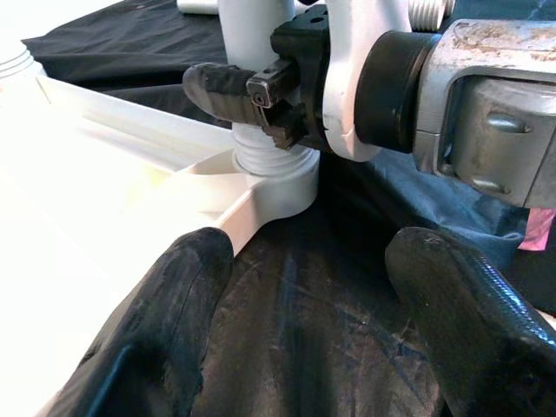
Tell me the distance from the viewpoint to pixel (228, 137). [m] The depth is 0.235 m.
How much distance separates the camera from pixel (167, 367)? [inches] Close to 2.4 in.
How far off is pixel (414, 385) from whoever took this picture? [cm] Looks like 15.2 cm.
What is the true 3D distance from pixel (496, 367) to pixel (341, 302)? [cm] I'd say 12.6 cm.
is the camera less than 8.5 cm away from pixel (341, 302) no
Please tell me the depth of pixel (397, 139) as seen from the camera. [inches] Maybe 5.0 in.
